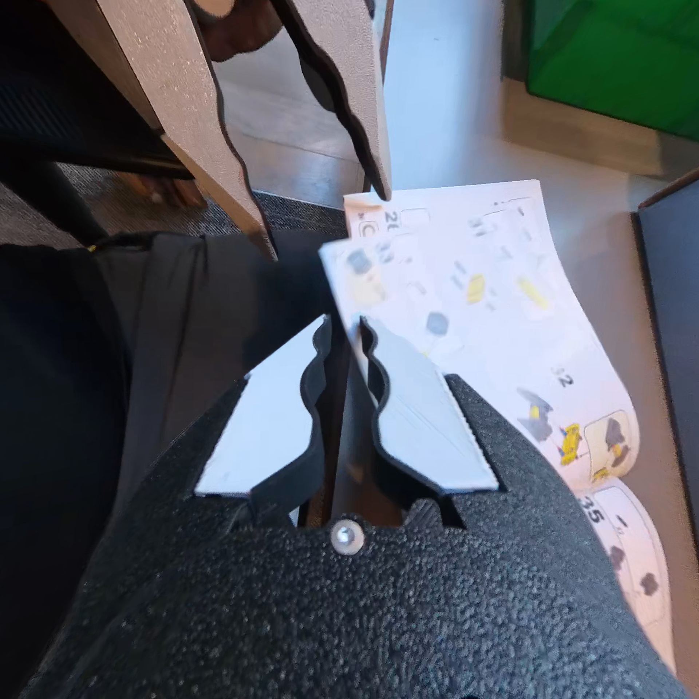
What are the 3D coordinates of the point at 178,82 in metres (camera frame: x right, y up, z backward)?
(-0.060, 0.094, -0.103)

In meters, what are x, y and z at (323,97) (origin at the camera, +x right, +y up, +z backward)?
(-0.013, 0.129, -0.150)

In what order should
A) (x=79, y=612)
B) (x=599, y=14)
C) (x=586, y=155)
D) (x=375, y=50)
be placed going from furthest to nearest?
(x=586, y=155) > (x=599, y=14) > (x=375, y=50) > (x=79, y=612)

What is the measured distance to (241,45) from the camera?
148 millimetres

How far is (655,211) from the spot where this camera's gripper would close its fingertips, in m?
0.21

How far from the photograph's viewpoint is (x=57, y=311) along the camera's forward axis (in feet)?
0.61

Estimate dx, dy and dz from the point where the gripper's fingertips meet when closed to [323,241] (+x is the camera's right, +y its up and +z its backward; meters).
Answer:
(-0.025, 0.089, -0.127)

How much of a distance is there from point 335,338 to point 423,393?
89mm

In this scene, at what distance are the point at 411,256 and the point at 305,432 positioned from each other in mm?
121

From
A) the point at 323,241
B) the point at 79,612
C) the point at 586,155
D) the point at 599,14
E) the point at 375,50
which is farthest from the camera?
the point at 323,241

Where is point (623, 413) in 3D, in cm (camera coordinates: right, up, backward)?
(14.3, -3.3, -15.3)

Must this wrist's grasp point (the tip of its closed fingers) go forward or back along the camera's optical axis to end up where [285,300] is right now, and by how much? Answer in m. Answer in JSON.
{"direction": "forward", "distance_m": 0.092}

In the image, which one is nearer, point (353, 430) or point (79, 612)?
point (79, 612)

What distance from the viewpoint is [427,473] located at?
0.07 metres

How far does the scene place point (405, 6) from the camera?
0.612 feet

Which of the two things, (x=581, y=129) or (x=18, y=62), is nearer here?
(x=18, y=62)

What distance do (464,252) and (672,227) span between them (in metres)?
0.13

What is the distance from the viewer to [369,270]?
0.16 metres

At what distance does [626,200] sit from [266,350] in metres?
0.27

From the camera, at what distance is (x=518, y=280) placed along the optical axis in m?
0.17

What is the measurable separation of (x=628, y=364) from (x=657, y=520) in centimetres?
9.2

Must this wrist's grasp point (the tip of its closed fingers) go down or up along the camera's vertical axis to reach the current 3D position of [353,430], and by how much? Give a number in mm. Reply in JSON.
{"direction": "down", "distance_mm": 56}

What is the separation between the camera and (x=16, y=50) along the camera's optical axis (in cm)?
16.1

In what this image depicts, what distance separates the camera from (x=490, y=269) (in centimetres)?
16.8

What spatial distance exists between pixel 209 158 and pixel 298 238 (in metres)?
0.17

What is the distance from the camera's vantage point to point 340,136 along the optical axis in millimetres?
921
